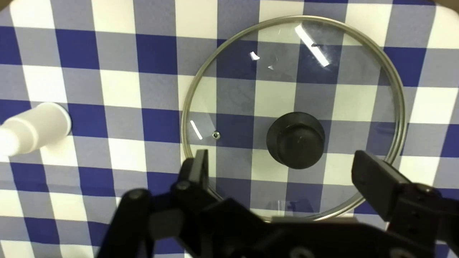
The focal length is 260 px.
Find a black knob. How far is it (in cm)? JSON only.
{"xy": [295, 137], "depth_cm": 25.4}
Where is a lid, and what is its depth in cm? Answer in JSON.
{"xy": [294, 102], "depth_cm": 30.1}
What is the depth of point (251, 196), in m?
0.337
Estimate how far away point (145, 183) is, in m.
0.338
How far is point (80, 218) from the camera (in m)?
0.356
